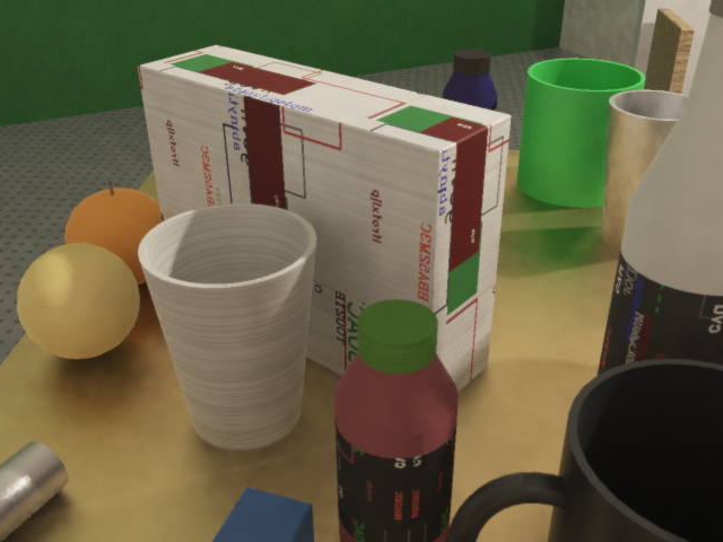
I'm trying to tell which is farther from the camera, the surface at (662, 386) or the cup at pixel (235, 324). I think the cup at pixel (235, 324).
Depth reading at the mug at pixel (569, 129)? 0.596 metres, roughly.
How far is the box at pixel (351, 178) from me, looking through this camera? Its depth is about 0.372 metres.
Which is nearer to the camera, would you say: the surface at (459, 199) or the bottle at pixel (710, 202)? The bottle at pixel (710, 202) is closest.
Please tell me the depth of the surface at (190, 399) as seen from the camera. That's 0.381 metres.
